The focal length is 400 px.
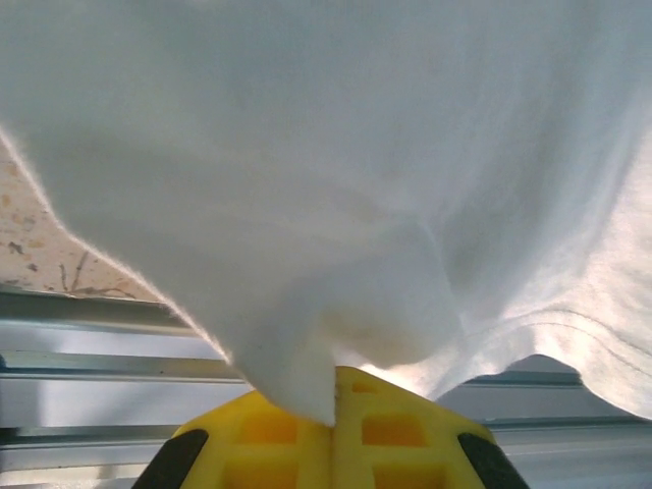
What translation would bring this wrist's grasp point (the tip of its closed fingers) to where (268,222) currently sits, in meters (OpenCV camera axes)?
(-0.015, -0.039, 0.002)

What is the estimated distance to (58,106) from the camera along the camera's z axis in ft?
0.238

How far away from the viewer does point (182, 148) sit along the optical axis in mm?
84

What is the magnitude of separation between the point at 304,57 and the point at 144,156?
0.039m

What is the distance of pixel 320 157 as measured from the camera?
0.092 meters

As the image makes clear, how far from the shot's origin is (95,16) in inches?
2.67

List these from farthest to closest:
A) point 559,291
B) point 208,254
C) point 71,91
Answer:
1. point 559,291
2. point 208,254
3. point 71,91

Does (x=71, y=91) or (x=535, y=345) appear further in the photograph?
(x=535, y=345)

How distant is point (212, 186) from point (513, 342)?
0.109 metres

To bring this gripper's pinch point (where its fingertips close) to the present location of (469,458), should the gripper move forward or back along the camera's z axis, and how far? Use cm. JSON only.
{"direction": "back", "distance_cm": 3.7}

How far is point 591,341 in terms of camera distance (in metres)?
0.126

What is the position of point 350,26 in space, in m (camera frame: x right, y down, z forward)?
(0.005, -0.044, 0.080)

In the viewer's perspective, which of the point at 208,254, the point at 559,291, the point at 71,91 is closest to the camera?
the point at 71,91

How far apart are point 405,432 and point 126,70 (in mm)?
84

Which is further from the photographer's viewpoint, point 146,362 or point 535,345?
point 535,345

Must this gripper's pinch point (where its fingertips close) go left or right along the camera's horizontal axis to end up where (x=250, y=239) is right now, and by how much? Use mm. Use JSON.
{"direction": "left", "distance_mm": 19}

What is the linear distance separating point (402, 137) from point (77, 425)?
0.407ft

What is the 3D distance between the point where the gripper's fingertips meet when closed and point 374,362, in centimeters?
2.0

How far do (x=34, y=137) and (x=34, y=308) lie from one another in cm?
4.4

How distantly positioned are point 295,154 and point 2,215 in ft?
0.207

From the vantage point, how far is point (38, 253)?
8.8cm

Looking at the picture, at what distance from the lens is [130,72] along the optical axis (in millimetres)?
73

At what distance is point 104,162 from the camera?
3.14 inches

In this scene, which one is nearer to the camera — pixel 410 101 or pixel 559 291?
pixel 410 101

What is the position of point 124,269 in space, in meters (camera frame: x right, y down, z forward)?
(-0.046, 0.006, 0.090)

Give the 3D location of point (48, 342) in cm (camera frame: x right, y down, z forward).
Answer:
(-7.1, 2.5, 10.0)

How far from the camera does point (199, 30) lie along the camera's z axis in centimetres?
7.4
